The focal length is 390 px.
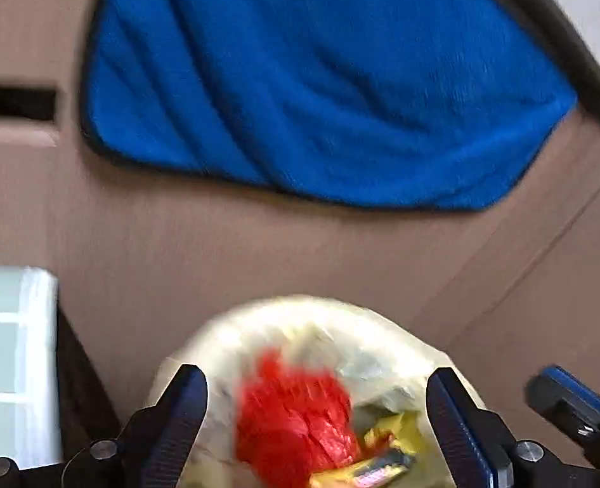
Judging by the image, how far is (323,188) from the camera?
24.7cm

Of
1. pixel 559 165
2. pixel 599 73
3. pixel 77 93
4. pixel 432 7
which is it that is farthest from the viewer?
pixel 559 165

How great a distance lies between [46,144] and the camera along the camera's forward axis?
6.54 inches

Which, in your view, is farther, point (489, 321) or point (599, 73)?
point (489, 321)

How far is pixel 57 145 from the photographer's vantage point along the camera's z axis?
0.169 meters

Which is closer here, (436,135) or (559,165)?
(436,135)

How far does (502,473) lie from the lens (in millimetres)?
62

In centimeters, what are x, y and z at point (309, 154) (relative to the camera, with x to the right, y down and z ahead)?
(0.6, -5.2, 22.3)

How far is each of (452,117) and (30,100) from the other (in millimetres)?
253

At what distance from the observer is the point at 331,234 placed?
0.974 feet

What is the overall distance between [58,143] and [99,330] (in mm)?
166

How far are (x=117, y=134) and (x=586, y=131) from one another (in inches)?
15.79

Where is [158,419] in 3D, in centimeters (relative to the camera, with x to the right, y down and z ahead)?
(-3.4, 4.1, 8.2)

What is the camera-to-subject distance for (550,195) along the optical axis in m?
0.340

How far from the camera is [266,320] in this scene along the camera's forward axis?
26.4 cm

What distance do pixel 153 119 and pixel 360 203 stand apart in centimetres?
15.0

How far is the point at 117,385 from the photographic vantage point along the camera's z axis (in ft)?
1.108
